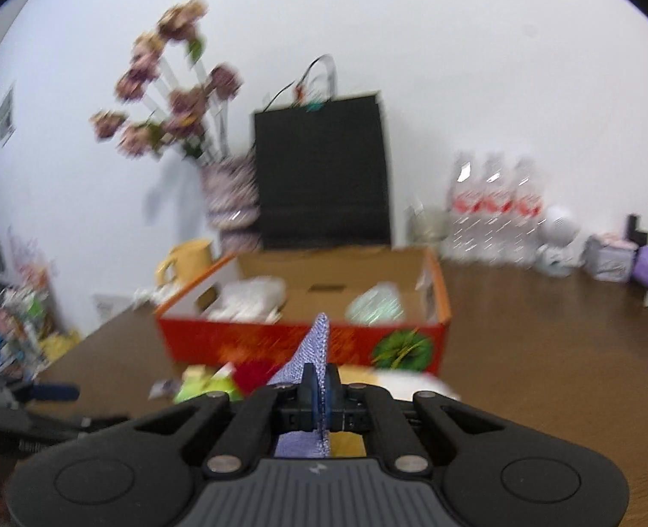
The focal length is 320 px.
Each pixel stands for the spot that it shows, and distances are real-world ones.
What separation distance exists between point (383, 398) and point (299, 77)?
2.264 ft

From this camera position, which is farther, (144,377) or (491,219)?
(491,219)

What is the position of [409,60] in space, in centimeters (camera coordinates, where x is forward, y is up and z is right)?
(53.1, 41.4, 17.0)

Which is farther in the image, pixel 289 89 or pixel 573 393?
pixel 289 89

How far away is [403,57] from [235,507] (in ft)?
2.285

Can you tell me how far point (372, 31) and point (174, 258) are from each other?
2.033ft

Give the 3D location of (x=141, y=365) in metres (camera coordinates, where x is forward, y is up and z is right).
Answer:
(0.363, -0.132, -0.248)

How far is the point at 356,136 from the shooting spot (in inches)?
20.36

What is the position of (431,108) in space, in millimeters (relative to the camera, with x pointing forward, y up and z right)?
(556, 312, 211)

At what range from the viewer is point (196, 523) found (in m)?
0.034

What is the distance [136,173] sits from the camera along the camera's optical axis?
838 mm

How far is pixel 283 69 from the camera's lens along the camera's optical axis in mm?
611

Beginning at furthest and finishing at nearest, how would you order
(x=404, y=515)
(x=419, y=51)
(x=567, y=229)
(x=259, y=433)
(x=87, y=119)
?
(x=87, y=119) → (x=419, y=51) → (x=567, y=229) → (x=259, y=433) → (x=404, y=515)

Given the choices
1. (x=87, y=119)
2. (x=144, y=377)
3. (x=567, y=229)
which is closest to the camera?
(x=144, y=377)

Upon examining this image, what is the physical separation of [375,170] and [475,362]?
0.349 meters

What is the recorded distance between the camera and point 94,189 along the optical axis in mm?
925

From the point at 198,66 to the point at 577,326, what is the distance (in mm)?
955

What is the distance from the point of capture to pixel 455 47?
490 mm

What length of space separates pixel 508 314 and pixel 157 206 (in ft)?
3.013

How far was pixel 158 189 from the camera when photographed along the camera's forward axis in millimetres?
831

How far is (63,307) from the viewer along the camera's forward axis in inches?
51.57

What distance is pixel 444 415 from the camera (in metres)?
0.071

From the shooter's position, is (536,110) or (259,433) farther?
(536,110)
